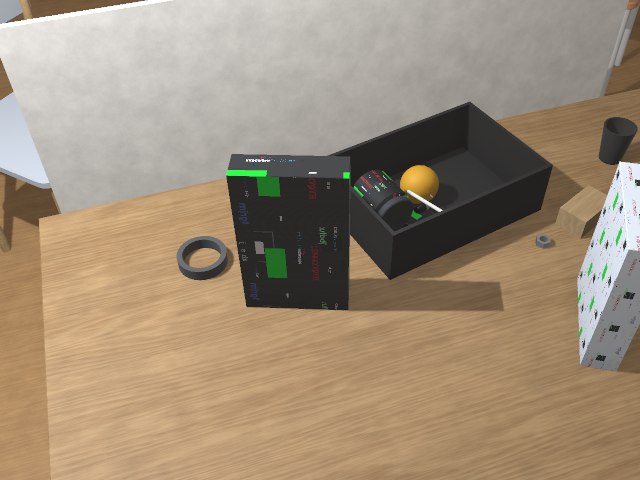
Given the jar at pixel (385, 198) and the box at pixel (292, 229), return the one farther from the camera.
the jar
Check whether the width of the cup at pixel (616, 139) is under 0.09ft.
no
